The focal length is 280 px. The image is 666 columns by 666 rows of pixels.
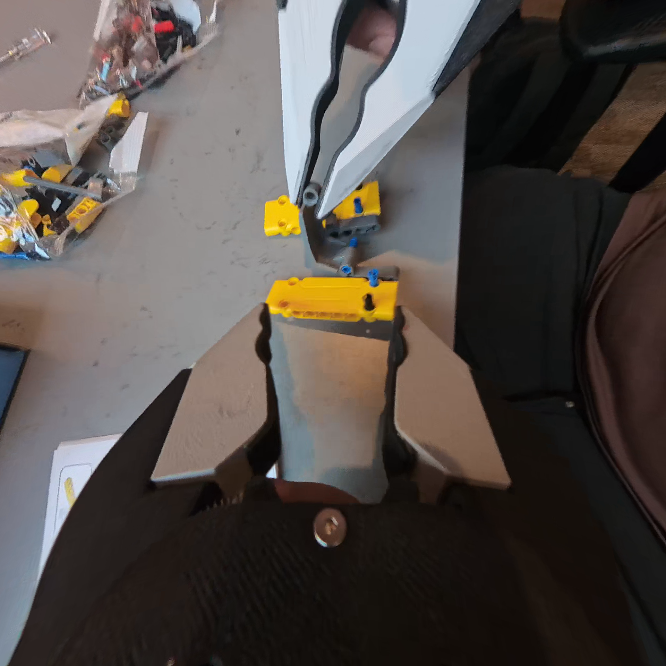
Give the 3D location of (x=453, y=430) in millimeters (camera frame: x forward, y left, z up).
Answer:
(71, -31, -25)

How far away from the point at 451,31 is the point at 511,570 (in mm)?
154

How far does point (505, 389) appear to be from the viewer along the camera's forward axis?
0.266m

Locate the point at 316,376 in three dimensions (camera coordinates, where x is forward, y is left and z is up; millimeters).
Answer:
(160, 9, -25)

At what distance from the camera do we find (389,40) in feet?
0.428

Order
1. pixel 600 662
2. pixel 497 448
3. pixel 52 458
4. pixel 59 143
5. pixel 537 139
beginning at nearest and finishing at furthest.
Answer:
pixel 600 662, pixel 497 448, pixel 52 458, pixel 59 143, pixel 537 139

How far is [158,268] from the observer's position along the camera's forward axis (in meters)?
0.185

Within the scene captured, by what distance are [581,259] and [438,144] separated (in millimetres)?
176

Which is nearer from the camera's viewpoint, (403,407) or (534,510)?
(534,510)

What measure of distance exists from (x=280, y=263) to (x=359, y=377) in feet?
0.287

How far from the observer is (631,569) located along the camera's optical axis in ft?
0.647

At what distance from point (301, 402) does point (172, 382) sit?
8.1 cm

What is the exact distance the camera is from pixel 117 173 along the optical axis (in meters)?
0.198

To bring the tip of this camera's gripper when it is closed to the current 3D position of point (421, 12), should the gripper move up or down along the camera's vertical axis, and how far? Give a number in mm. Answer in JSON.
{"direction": "up", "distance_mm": 96}

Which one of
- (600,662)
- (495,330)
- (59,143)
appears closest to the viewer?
(600,662)

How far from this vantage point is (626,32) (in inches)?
7.69

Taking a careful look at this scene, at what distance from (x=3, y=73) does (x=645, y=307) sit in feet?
1.792

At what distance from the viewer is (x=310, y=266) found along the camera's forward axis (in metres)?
0.176

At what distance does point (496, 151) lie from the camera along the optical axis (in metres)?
0.642

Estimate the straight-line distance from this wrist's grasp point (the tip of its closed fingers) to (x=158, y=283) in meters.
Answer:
0.119

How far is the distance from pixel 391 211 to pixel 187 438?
0.170 m

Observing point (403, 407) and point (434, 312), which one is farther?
point (434, 312)

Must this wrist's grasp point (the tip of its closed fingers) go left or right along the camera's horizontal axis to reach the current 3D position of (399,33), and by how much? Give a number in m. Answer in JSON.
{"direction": "right", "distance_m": 0.025}

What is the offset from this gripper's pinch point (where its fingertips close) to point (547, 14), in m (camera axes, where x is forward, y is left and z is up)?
(0.870, -0.785, 1.149)

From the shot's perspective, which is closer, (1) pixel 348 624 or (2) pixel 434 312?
(1) pixel 348 624

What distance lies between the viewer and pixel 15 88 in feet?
0.777

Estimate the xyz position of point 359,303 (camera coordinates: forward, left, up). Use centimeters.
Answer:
(14.3, -1.4, 1.5)
